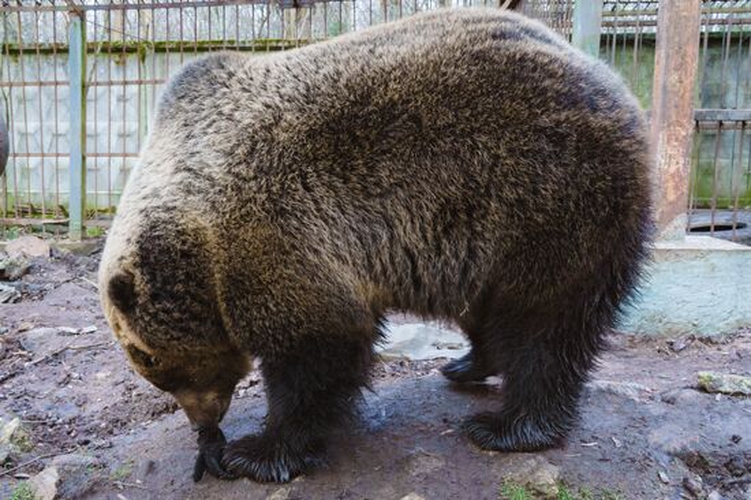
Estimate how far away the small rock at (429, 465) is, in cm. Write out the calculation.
Edges: (408, 469), (445, 462)
Real size ~ 16.4 cm
Size in the image = sqrt((445 - 408)**2 + (469 - 462)**2) = 38 px
Focal length ~ 700 px
Distance = focal length * real size / size in the image = 700 * 16.4 / 38 = 302.1 cm
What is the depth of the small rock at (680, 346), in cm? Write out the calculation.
Edges: (667, 347), (691, 342)
Real size ~ 16.1 cm
Size in the image = sqrt((691 - 667)**2 + (347 - 342)**2) = 25 px
Distance = focal length * real size / size in the image = 700 * 16.1 / 25 = 450.8 cm
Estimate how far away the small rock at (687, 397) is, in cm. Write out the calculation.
Edges: (660, 398), (708, 395)
Real size ~ 25.4 cm
Size in the image = sqrt((708 - 660)**2 + (398 - 395)**2) = 48 px
Distance = focal length * real size / size in the image = 700 * 25.4 / 48 = 370.4 cm
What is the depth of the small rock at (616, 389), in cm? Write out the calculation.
Edges: (590, 382), (651, 396)
Real size ~ 33.6 cm
Size in the image = sqrt((651 - 590)**2 + (396 - 382)**2) = 63 px
Distance = focal length * real size / size in the image = 700 * 33.6 / 63 = 373.3 cm
